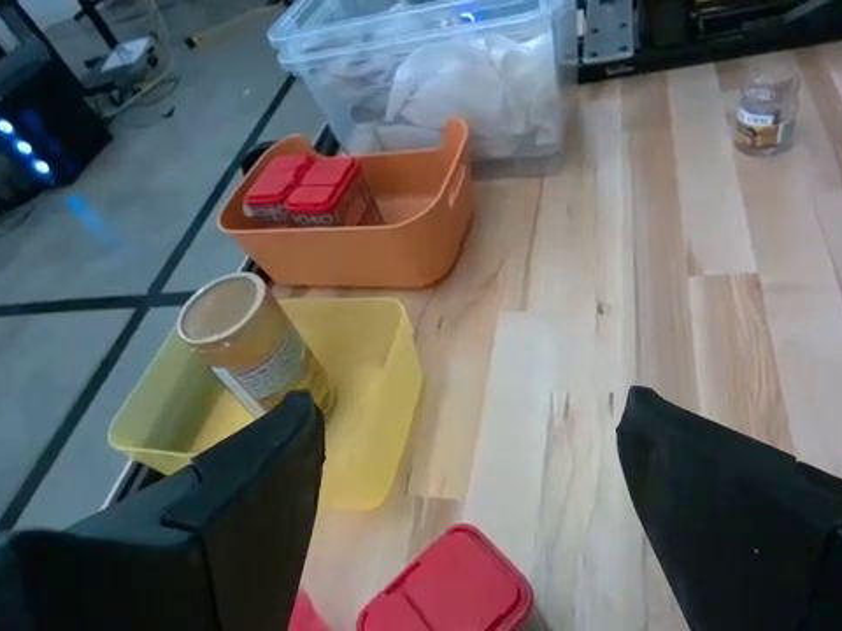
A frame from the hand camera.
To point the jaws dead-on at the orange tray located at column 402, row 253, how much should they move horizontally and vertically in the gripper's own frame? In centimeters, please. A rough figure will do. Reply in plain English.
The sideways and vertical offset from the gripper's axis to the orange tray located at column 402, row 253 is 2 cm left and 4 cm down.
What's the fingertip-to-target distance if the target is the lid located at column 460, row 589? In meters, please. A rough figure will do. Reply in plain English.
From the end effector fingertips to the lid located at column 460, row 589 it is 0.15 m.
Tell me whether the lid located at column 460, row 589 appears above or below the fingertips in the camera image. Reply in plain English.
The lid located at column 460, row 589 appears below the fingertips in the camera image.
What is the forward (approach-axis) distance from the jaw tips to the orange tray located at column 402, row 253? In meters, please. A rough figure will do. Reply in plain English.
Counting only the direction the gripper points, the orange tray located at column 402, row 253 is ahead of the jaw tips by 0.33 m.
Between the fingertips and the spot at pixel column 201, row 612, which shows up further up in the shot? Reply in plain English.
In the shot, the fingertips appear further up.
